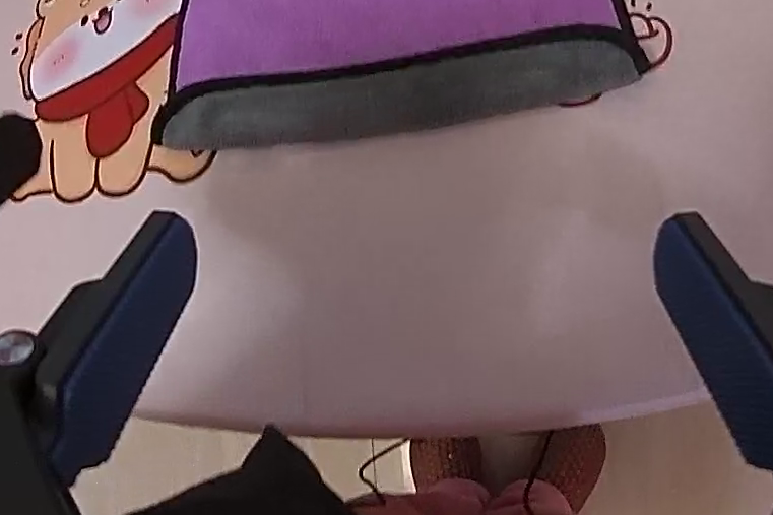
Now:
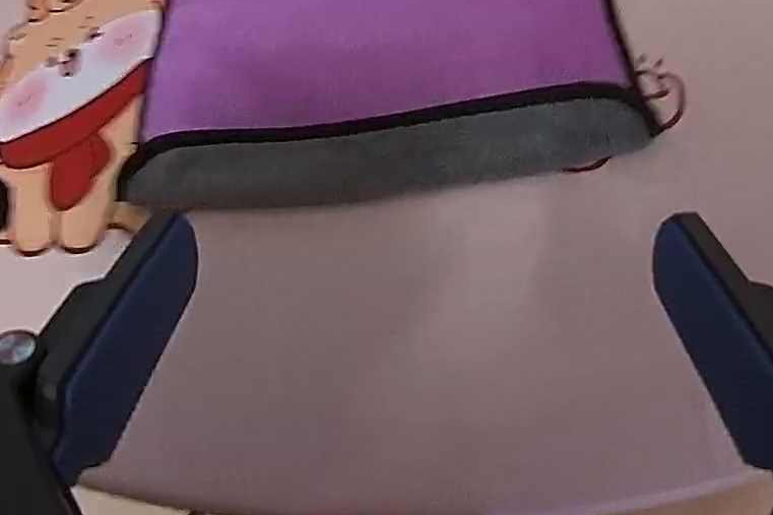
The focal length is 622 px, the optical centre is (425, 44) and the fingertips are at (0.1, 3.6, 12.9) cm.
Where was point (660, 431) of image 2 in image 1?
[653, 345]
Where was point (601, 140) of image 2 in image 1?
[594, 77]
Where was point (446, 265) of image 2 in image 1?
[456, 194]
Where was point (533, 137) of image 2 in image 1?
[532, 74]
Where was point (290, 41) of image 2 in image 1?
out of view
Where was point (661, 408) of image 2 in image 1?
[653, 324]
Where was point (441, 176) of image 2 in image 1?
[449, 111]
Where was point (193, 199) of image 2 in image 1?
[226, 140]
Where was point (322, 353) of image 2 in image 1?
[348, 278]
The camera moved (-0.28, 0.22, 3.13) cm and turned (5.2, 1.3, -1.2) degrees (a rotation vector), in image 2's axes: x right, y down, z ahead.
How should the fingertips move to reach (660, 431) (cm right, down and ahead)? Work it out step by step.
Match in image 1: (653, 345)
Lens distortion: too large to triangulate
Depth: about 21.9 cm
Right of the camera: about 10.3 cm
Down from the camera: about 16.9 cm
From the fingertips = (right, down, depth) - fingertips = (10.3, 16.9, 21.9) - (0.1, 3.6, 12.9) = (10.2, 13.3, 9.0) cm
Between the fingers? no
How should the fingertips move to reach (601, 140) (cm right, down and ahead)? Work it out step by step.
Match in image 1: (594, 77)
Lens distortion: small
With the camera's turn undone = (594, 77) rotated by (-5.2, -1.3, 1.2) degrees = (579, 137)
Shift in x = 579 - 601 = -22 px
Pixels from centre = 579 - 425 = 154 px
Depth = (focal length * move right - pixels from centre * move ahead) / shift = (622 * (-0.28) - 154 * 3.13) / (-22) = (-174.16 - 482.02) / (-22) = -656.18 / (-22) = 29.8 cm
Right of the camera: about 8.8 cm
Down from the camera: about 4.8 cm
From the fingertips = (right, down, depth) - fingertips = (8.8, 4.8, 29.8) - (0.1, 3.6, 12.9) = (8.7, 1.2, 16.9) cm
Between the fingers? no
